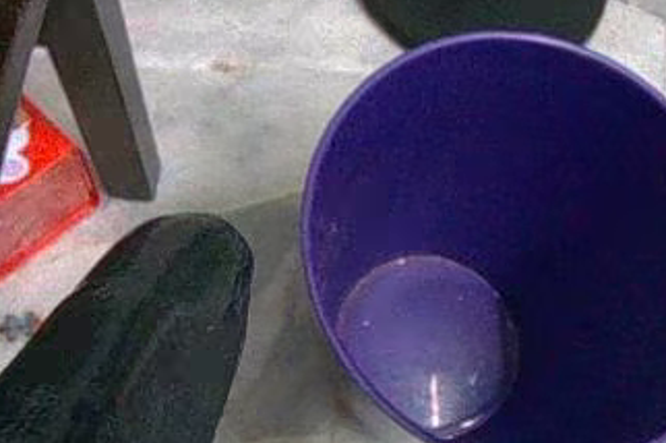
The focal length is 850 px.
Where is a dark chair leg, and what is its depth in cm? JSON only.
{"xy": [85, 36], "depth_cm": 50.3}
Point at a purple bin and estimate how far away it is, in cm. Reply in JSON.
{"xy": [540, 363], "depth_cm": 71.8}
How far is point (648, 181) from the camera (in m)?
0.570
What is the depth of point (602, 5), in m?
0.914
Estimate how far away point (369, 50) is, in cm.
84.6
